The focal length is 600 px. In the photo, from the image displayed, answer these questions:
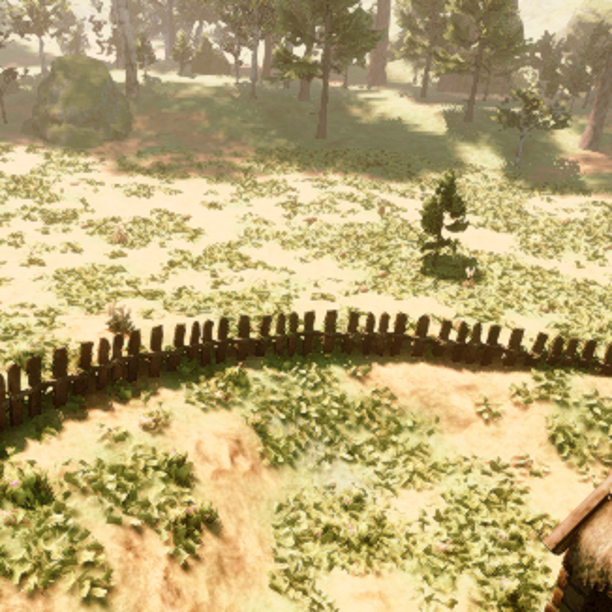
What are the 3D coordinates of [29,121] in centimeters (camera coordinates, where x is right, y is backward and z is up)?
(-1890, -3992, 1258)

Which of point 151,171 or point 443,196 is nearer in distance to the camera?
point 443,196

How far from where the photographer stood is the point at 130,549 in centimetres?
998

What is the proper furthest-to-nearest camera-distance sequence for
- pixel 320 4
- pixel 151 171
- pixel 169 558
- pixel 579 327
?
1. pixel 320 4
2. pixel 151 171
3. pixel 579 327
4. pixel 169 558

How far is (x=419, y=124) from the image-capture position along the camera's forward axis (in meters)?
42.9

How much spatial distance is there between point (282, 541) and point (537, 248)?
18.5m

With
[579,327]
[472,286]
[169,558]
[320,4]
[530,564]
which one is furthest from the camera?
[320,4]

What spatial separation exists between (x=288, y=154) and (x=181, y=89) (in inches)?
523

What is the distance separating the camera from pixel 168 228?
83.3ft

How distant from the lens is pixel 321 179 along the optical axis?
34.1 m

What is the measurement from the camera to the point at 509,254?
25.1 m

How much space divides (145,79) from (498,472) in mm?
44059

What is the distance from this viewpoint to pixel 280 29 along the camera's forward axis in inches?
1475

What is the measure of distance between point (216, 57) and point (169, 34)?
1864 centimetres

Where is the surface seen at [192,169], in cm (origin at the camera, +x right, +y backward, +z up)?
(-671, -3480, 795)

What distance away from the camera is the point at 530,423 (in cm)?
1549

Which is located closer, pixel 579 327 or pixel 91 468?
pixel 91 468

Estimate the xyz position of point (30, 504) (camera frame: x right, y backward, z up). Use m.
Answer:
(-4.57, -9.67, -3.28)

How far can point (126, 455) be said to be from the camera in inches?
451

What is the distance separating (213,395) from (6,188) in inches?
748

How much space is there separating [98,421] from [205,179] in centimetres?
2315

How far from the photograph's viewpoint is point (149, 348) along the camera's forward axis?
589 inches

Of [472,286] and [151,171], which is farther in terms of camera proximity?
[151,171]
